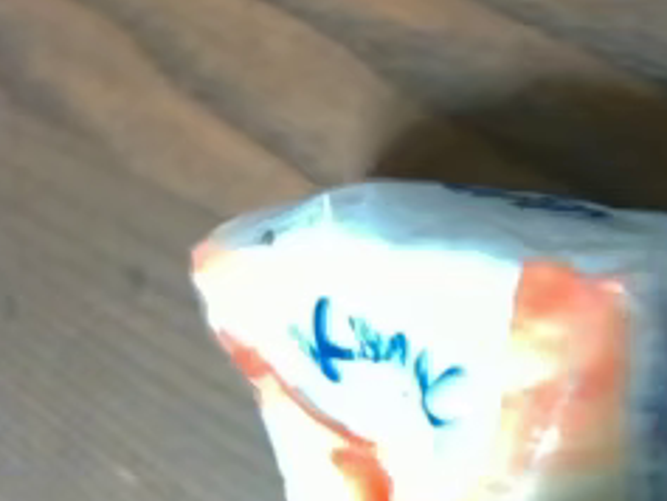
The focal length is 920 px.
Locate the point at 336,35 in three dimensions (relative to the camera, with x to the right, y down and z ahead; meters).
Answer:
(0.001, -0.026, 0.112)

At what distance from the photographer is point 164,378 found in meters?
0.147

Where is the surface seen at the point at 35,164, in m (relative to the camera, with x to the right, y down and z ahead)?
(-0.047, -0.014, 0.160)

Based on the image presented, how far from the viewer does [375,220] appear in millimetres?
84

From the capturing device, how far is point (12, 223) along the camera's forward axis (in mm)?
168

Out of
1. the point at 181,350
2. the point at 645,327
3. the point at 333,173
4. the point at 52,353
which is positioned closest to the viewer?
the point at 645,327

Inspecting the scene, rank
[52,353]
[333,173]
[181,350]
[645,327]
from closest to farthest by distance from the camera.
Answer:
[645,327] → [333,173] → [181,350] → [52,353]

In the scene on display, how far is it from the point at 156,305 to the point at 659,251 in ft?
0.300

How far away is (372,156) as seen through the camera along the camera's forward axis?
0.111 m

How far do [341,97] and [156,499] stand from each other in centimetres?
7.8

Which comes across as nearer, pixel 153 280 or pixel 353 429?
pixel 353 429

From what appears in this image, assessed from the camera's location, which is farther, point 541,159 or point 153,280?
point 153,280

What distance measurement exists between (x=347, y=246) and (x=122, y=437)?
8.8cm

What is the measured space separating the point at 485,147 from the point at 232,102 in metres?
0.040

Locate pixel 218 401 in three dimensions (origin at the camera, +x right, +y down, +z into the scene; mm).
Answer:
(-16, 22, 140)

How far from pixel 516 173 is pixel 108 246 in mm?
75

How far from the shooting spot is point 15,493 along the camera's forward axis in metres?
0.185

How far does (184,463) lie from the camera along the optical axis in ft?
0.486

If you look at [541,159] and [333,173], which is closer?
[541,159]

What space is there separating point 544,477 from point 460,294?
0.052ft

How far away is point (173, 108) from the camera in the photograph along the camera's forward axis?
0.135 m

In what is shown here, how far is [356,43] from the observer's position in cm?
11.0

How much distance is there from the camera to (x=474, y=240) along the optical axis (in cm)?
7.6
